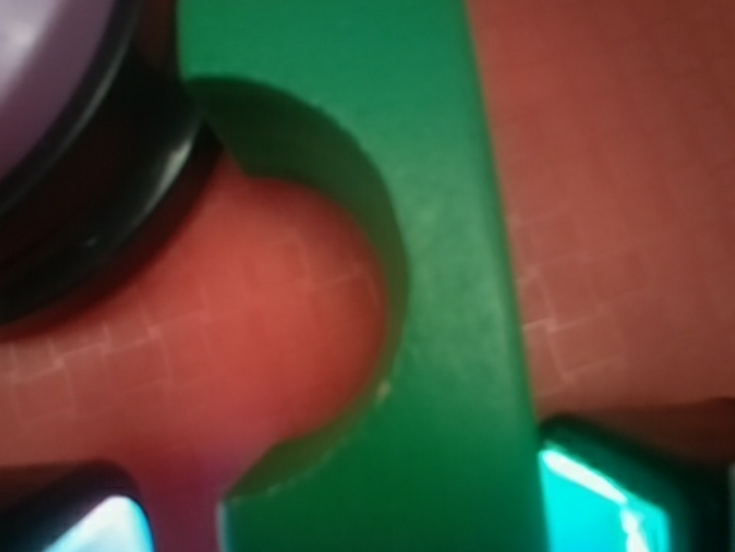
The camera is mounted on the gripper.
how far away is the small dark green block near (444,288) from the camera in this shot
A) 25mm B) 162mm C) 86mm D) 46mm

D)

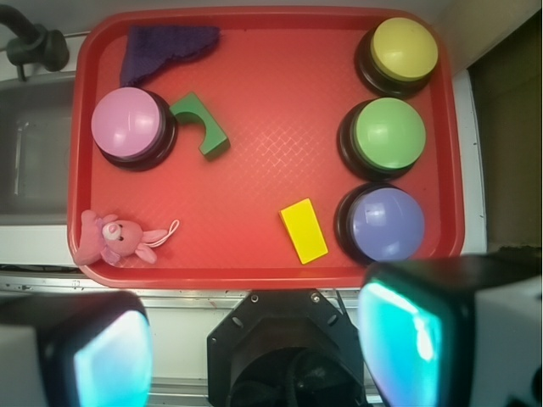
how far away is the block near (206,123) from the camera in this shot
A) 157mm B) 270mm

B)

